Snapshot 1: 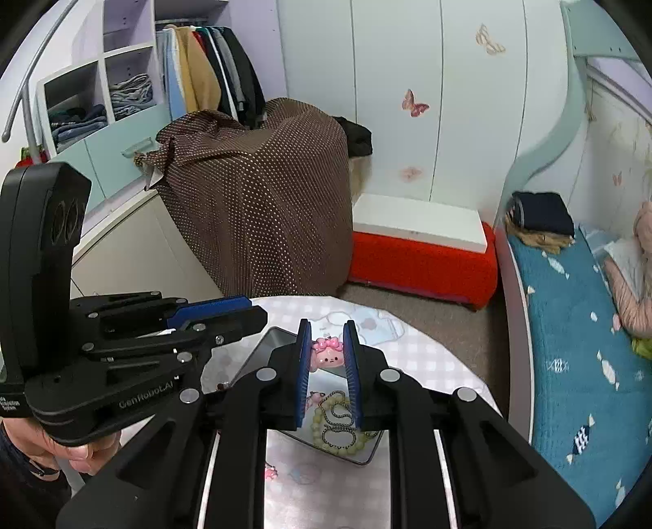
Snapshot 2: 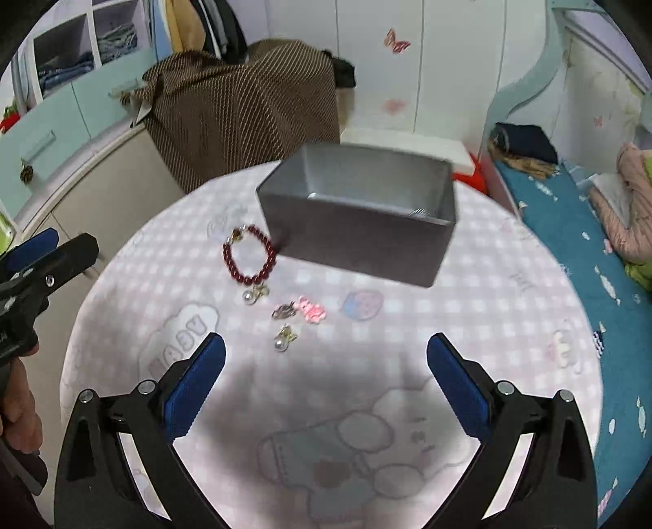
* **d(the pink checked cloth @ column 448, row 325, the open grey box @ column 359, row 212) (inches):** 4.2
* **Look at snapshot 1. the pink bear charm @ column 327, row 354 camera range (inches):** 4.7
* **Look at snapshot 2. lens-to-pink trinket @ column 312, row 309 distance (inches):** 7.1
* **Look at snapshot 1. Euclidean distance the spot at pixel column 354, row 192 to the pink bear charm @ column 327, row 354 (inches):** 46.3
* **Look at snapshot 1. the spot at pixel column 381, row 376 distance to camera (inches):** 2.8
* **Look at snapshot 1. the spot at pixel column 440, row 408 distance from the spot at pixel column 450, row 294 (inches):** 45.3
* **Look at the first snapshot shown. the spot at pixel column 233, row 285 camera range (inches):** 36.2
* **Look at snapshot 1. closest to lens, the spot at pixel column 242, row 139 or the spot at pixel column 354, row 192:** spot at pixel column 242, row 139
